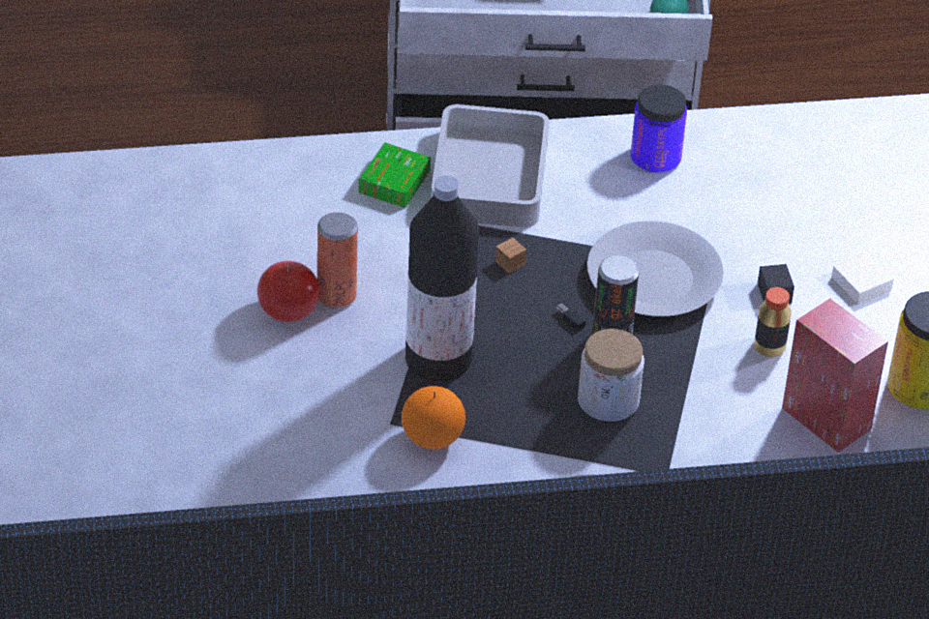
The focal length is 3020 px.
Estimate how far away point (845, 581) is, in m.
3.619
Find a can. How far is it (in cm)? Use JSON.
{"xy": [615, 294], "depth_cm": 391.0}
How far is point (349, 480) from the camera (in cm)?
381.7
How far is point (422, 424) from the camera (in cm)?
380.7
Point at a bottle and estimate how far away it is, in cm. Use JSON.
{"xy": [441, 285], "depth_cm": 381.7}
